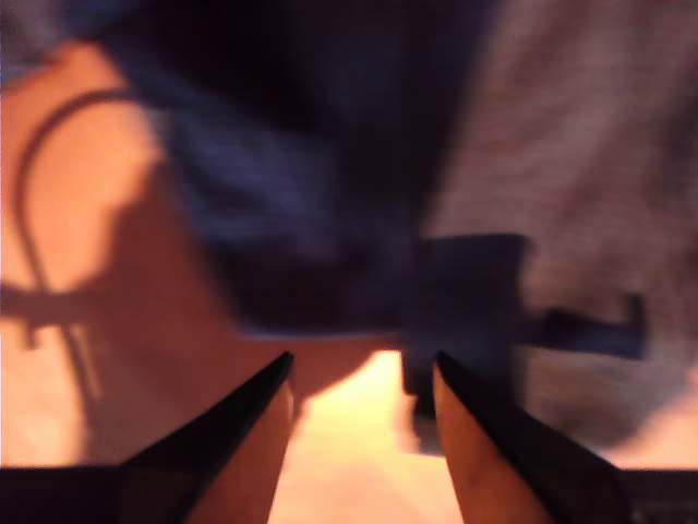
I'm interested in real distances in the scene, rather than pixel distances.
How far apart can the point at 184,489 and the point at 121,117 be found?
11.9 cm

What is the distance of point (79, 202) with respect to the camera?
0.153m

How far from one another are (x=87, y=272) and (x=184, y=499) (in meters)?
0.112

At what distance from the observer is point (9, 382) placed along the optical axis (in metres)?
0.163

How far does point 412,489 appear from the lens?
17.7 centimetres

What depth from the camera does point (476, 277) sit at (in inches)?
6.42

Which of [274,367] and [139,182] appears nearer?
[274,367]

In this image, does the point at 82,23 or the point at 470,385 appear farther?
the point at 82,23

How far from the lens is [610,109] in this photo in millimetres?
154

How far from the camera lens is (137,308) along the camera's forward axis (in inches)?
6.32

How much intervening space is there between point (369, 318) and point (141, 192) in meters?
0.082

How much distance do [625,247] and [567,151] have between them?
0.038 m

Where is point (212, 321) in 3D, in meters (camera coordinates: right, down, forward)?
(-0.047, 0.019, 0.162)

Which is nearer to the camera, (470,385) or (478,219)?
(470,385)

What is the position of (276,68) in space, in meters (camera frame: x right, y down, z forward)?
(-0.022, -0.055, 0.141)

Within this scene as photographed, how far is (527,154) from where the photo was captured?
0.510 feet

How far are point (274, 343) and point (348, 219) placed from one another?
0.048m

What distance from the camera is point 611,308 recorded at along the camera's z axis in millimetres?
168

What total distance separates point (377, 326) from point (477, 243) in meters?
0.042

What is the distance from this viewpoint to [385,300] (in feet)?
0.535

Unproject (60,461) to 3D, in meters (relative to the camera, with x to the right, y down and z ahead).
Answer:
(-0.100, 0.068, 0.169)
